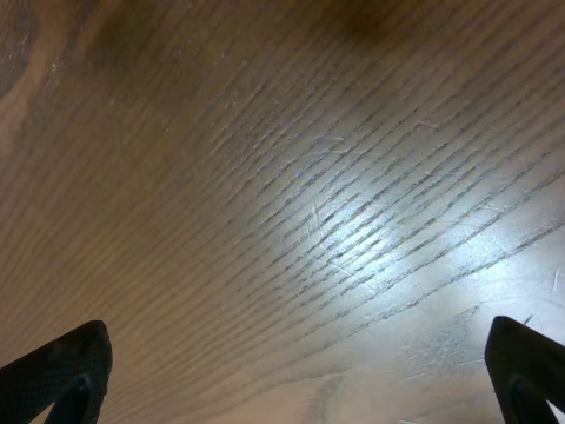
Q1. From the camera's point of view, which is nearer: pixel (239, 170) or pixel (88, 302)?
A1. Pixel (239, 170).

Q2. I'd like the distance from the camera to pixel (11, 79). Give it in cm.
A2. 14.6 cm.

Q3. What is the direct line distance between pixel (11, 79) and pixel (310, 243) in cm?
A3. 13.0 cm.

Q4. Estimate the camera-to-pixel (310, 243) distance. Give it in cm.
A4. 15.9 cm.

